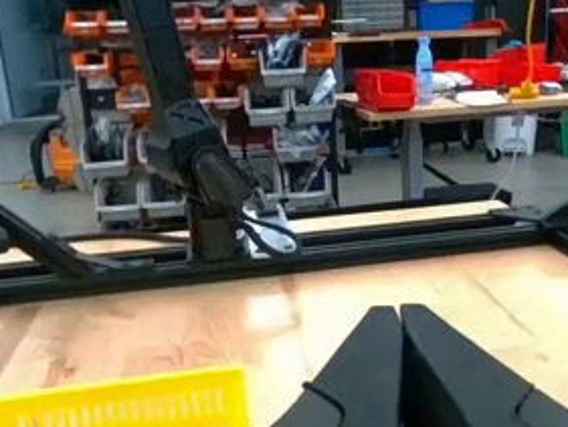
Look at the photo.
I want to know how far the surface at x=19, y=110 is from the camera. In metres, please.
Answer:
The surface at x=19, y=110 has a depth from the camera of 5.041 metres.
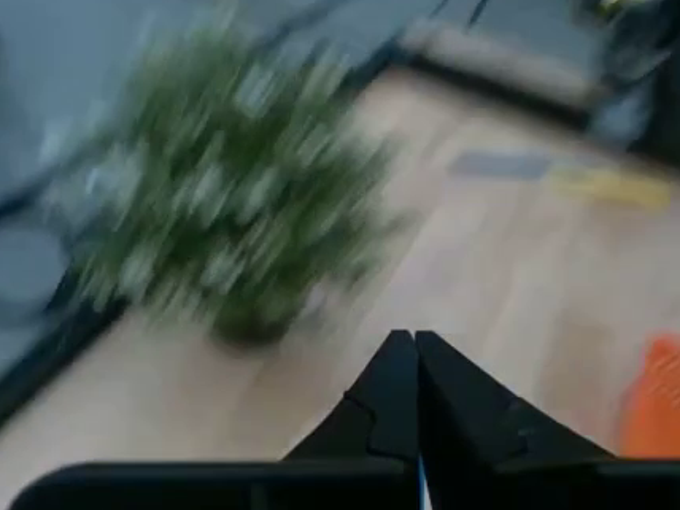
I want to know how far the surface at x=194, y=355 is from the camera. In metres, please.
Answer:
The surface at x=194, y=355 has a depth from the camera of 0.384 metres.
